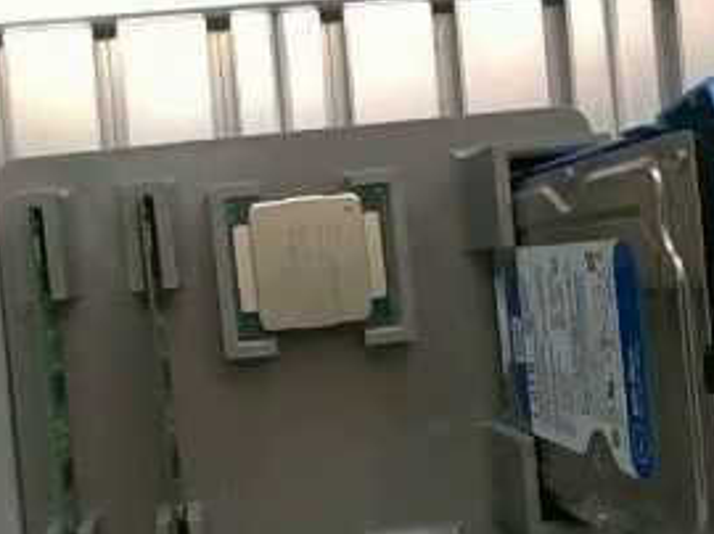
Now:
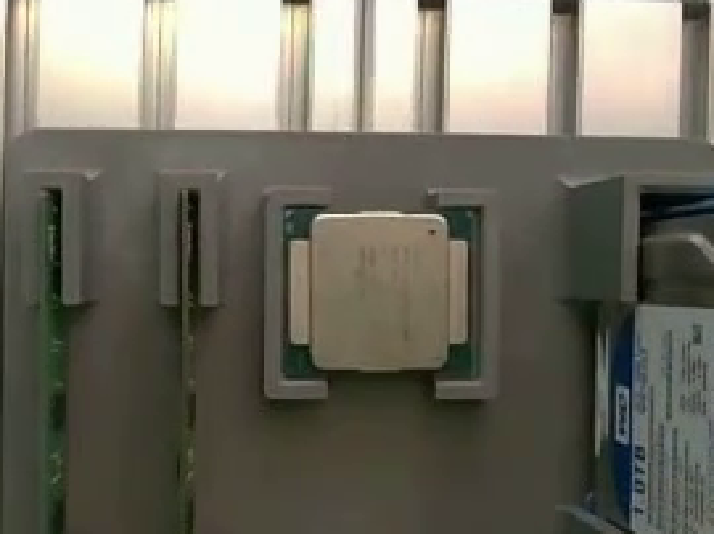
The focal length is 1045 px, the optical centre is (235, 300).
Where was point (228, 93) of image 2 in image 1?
[170, 112]
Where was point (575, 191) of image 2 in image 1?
[465, 161]
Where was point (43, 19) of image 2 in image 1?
[11, 68]
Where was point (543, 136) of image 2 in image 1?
[434, 118]
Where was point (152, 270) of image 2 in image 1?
[121, 265]
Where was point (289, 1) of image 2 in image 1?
[213, 29]
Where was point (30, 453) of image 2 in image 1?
[40, 427]
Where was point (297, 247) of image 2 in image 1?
[239, 232]
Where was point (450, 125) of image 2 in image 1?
[358, 117]
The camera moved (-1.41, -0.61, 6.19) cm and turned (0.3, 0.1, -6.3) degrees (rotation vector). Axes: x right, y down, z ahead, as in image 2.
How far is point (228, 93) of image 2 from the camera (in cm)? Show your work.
Same point in image 1: (170, 112)
Lens distortion: small
Corrected for the turn = (170, 112) rotated by (-0.3, -0.1, 6.3) degrees = (189, 112)
Disparity in x = 189 − 228 = -39 px
Pixels from centre = 189 − 235 = -46 px
Depth = (focal length × move right − pixels from centre × move ahead) / disparity = (1045 × (-1.41) − (-46) × 6.19) / (-39) = (-1473.45 − (-284.74)) / (-39) = -1188.71 / (-39) = 30.5 cm
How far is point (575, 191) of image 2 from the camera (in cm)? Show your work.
Same point in image 1: (465, 161)
Lens distortion: small
Corrected for the turn = (465, 161) rotated by (-0.3, -0.1, 6.3) degrees = (476, 193)
Disparity in x = 476 − 575 = -99 px
Pixels from centre = 476 − 235 = 241 px
Depth = (focal length × move right − pixels from centre × move ahead) / disparity = (1045 × (-1.41) − 241 × 6.19) / (-99) = (-1473.45 − 1491.79) / (-99) = -2965.24 / (-99) = 30.0 cm
